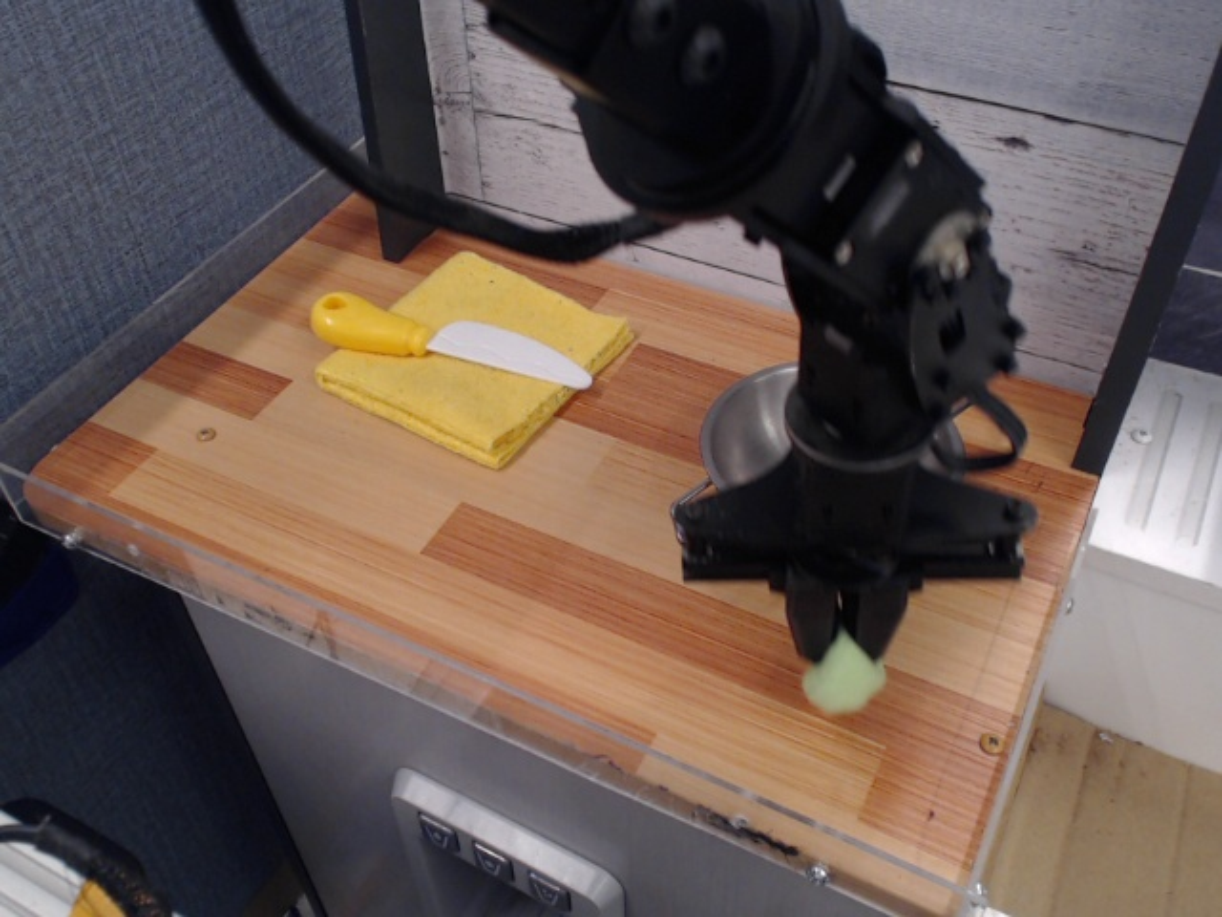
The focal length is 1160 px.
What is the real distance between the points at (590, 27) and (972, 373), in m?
0.160
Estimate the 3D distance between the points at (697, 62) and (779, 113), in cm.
1.6
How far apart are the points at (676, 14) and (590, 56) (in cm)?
1.5
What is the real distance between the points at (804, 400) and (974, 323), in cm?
5.2
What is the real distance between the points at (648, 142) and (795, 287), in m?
0.108
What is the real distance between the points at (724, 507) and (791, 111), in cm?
17.8
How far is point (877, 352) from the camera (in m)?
0.272
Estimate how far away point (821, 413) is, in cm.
30.3
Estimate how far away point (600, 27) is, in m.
0.160
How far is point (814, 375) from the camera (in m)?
0.296
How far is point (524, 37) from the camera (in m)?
0.168
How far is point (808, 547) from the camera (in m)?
0.336
